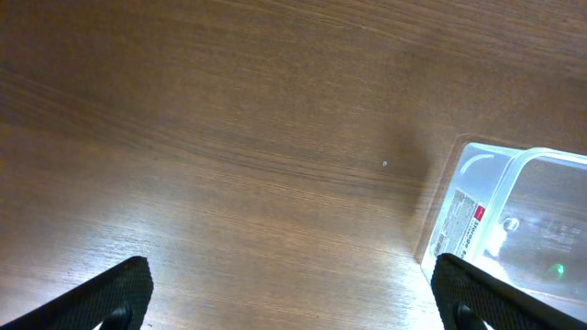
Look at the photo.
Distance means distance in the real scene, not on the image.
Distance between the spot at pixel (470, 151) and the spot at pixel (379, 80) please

around 128 mm

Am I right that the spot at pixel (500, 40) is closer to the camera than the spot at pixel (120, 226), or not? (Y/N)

Y

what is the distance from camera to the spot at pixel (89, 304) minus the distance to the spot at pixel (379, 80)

around -242 mm

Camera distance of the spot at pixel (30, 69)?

around 319 mm

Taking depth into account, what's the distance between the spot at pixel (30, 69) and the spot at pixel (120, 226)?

around 198 mm

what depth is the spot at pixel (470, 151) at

around 324 mm

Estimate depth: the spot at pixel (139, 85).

around 319 mm

